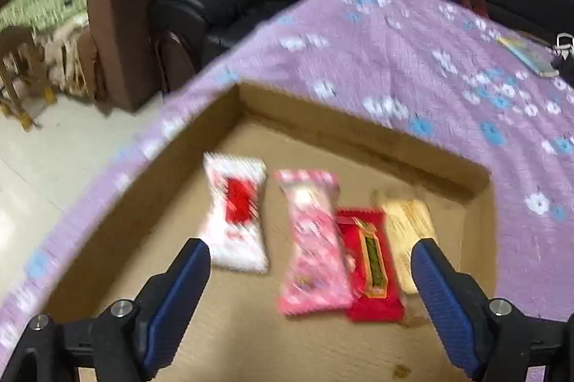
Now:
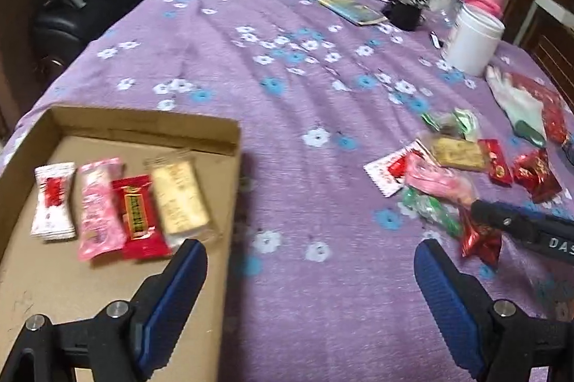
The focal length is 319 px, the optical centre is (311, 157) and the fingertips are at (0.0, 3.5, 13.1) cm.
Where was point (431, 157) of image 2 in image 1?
out of view
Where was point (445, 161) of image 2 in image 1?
out of view
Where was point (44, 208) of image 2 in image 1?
[223, 219]
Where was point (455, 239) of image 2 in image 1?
out of view
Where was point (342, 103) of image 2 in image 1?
[552, 167]
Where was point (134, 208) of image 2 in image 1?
[371, 254]
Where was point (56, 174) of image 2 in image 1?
[240, 173]
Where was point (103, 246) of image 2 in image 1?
[319, 298]
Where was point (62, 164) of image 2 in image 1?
[245, 160]
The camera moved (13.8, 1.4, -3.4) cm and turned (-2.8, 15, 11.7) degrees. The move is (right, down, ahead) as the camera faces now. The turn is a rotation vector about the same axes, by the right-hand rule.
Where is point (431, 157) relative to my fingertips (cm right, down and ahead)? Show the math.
Same point in image 1: out of view, so can't triangulate
Estimated depth ≈ 31.5 cm
Right of the camera ≈ 12.5 cm
Down from the camera ≈ 0.0 cm
From the fingertips = (right, down, depth) - fingertips = (12.5, 0.0, 31.5) - (0.0, 3.5, 13.1) = (12.5, -3.5, 18.4) cm
If I closed now, would that point be between the fingertips? no
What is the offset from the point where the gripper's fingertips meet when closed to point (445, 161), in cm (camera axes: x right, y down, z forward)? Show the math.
Same point in image 1: out of view, so can't triangulate
Estimated depth ≈ 32.0 cm
Right of the camera ≈ 14.4 cm
Down from the camera ≈ 0.4 cm
From the fingertips = (right, down, depth) - fingertips = (14.4, 0.4, 32.0) - (0.0, 3.5, 13.1) = (14.4, -3.1, 18.9) cm
If I closed now, would that point be between the fingertips? no
